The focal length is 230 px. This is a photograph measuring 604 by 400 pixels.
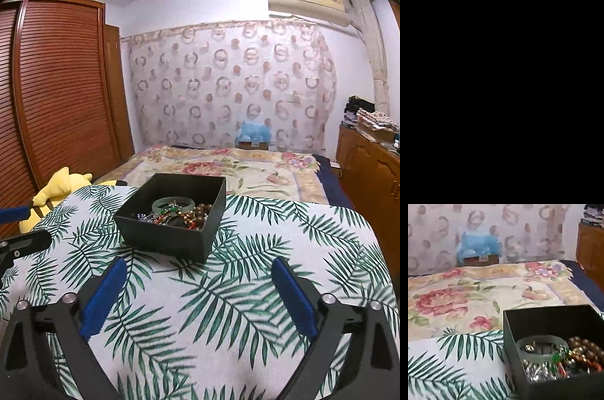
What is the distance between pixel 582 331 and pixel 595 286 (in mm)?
1023

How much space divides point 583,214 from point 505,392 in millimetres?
2259

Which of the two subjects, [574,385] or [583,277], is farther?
[583,277]

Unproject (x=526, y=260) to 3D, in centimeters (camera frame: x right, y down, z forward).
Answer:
(19.0, -40.4, 215.4)

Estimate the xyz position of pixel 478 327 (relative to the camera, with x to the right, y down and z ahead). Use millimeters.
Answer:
(-104, 96, 859)

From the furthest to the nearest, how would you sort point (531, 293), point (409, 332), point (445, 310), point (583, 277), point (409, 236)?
point (409, 236) > point (583, 277) > point (531, 293) > point (445, 310) > point (409, 332)

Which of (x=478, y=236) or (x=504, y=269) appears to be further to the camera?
(x=478, y=236)

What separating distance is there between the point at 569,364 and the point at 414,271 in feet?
6.498

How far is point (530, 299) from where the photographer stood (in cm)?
108.0

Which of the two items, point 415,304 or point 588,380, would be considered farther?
point 415,304

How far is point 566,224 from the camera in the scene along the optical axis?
2.119 m

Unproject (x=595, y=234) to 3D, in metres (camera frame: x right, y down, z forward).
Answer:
(0.793, -0.652, 1.922)

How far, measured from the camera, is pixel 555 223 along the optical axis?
205.6cm

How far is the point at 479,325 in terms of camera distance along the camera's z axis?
2.878 feet

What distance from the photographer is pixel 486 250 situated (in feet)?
6.465

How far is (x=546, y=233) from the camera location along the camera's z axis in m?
2.078

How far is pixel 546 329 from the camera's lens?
1.041ft

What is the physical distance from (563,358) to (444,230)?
189.1 centimetres

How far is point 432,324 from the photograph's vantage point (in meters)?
0.888

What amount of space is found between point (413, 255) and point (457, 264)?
41.5 centimetres

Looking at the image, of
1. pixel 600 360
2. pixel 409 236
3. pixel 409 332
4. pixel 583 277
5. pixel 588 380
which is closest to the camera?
pixel 588 380

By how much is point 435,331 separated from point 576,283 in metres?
0.831

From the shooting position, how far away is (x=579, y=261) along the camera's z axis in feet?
7.385
